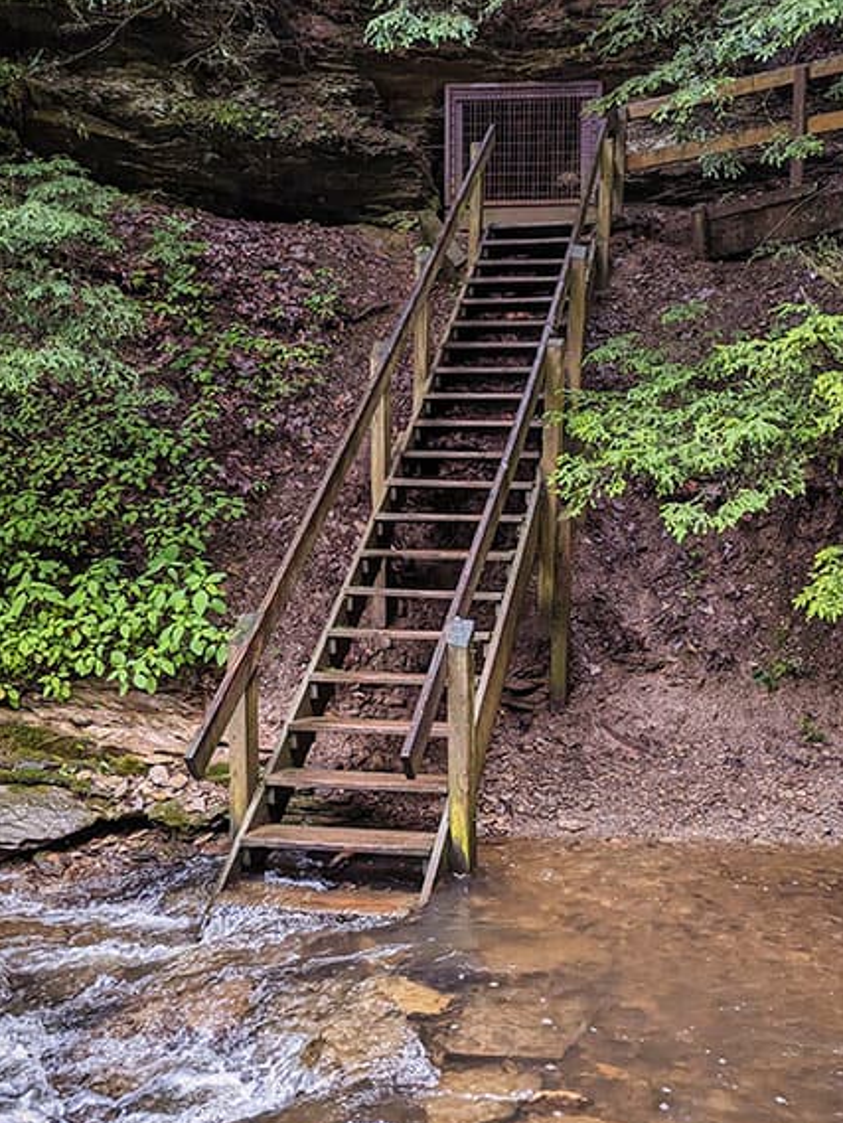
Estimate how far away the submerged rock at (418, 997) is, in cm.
490.6
